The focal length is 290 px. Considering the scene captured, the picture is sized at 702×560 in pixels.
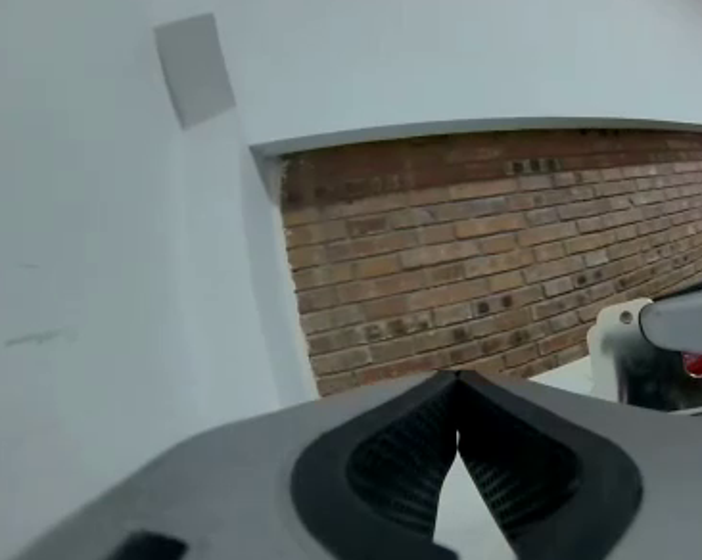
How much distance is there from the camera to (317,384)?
0.846 m

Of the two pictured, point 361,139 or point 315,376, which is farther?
point 315,376

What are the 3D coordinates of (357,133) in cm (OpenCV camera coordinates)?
(0.0, -36.7, 68.9)

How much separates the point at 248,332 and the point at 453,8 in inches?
41.06

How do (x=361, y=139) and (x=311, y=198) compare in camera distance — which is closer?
(x=361, y=139)

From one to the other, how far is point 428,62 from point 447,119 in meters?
0.185

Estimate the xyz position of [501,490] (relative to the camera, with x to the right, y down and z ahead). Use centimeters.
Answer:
(4.3, 7.2, 7.8)

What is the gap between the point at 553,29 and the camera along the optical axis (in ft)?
1.905

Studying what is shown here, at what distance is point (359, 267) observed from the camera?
2.697 feet

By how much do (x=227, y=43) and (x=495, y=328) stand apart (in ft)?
3.341

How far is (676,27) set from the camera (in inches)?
19.23

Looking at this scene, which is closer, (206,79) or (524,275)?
(206,79)

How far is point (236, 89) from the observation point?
65.9 centimetres

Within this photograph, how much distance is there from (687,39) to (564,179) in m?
1.338

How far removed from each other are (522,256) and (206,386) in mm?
893

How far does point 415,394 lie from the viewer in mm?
96

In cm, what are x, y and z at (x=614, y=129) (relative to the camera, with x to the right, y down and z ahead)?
(98.9, -58.0, 70.6)

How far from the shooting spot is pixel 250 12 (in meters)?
0.662

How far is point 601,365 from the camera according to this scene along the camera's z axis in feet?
0.434

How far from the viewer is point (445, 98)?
24.96 inches

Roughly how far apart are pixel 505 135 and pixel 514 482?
3.185ft
